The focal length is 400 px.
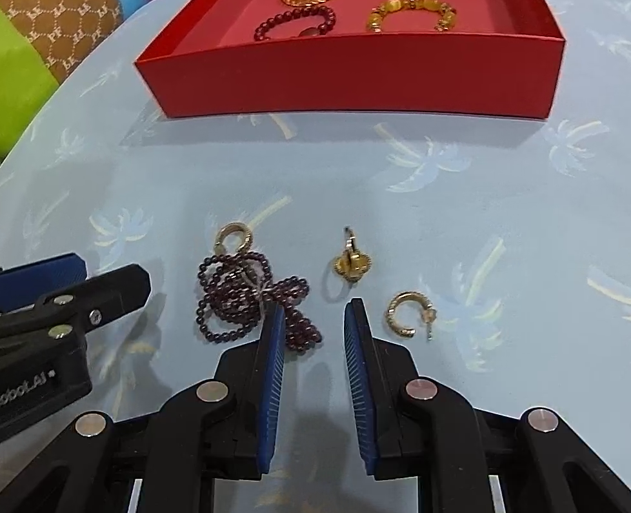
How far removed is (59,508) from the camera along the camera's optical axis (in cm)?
4.6

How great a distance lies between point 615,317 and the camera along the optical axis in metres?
0.13

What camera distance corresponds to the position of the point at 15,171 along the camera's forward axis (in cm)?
27.3

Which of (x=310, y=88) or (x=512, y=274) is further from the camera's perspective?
(x=310, y=88)

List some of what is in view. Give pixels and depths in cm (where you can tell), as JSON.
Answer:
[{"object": "purple bead strand", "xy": [256, 299]}, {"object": "red tray", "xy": [350, 86], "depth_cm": 19.4}, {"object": "gold hoop earring", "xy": [233, 238]}, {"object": "gold ring", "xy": [351, 264]}]

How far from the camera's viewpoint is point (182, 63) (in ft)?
0.66

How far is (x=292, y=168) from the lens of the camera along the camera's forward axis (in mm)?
200

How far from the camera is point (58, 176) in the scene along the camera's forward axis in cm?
25.0

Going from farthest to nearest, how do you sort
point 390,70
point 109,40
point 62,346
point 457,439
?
point 109,40 > point 390,70 > point 62,346 > point 457,439

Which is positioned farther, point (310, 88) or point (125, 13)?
point (125, 13)

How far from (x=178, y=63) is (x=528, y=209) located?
20.0 centimetres

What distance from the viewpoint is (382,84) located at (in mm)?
188

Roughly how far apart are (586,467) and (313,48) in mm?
193

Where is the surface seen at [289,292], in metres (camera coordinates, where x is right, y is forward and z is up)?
(-0.011, 0.165, -0.015)

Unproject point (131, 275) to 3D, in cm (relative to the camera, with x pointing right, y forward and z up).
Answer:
(-7.3, 14.8, -0.9)

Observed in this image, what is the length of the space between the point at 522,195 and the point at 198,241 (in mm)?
155

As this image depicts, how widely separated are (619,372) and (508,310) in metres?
0.06

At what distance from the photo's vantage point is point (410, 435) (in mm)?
73
